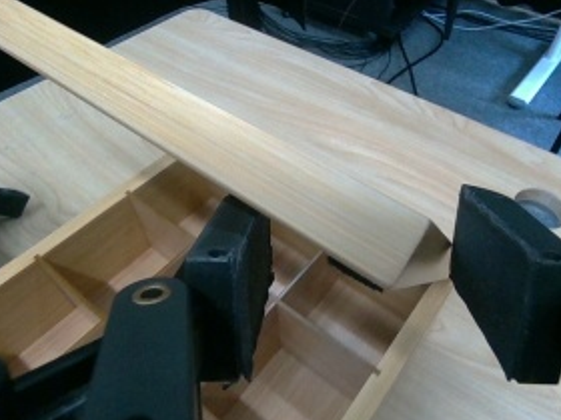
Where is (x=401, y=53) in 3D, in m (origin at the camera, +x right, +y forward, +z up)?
(0.474, 1.648, 0.615)

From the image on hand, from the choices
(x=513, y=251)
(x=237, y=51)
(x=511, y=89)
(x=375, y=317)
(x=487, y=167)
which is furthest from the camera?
(x=511, y=89)

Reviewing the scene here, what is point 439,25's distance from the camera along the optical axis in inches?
69.26

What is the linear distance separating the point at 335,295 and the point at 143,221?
6.14 inches

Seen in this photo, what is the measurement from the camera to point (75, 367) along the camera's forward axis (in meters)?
0.067

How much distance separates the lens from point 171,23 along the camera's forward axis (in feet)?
2.068

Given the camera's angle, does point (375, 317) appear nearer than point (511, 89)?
Yes

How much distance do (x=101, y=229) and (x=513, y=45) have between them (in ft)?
6.080

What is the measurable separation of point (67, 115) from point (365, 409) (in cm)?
44.5

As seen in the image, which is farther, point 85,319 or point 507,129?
point 507,129

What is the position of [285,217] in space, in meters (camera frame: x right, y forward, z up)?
(0.001, 0.084, -0.001)

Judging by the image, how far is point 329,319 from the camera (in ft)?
1.059

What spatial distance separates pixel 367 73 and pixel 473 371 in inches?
55.90

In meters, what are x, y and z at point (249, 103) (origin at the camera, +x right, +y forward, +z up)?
(-0.035, 0.504, 0.124)

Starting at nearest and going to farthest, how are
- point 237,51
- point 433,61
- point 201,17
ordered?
point 237,51
point 201,17
point 433,61

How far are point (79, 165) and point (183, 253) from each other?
20.2 centimetres

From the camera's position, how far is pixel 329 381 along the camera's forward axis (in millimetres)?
289

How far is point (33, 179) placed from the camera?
438 mm

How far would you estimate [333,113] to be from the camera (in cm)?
48.8

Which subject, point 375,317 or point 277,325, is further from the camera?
point 375,317

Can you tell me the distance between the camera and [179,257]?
1.066 ft

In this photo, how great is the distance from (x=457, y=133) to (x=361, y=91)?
12.5 cm

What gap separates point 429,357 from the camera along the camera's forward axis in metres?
0.307
